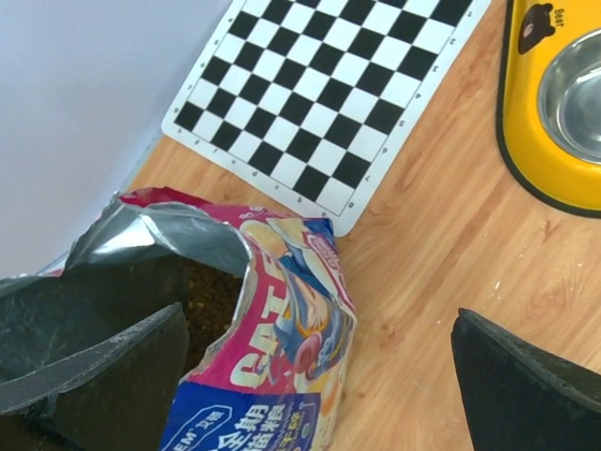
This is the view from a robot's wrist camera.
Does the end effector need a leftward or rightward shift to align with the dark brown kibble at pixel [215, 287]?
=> Left.
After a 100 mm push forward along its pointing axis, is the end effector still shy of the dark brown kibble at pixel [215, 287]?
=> Yes.
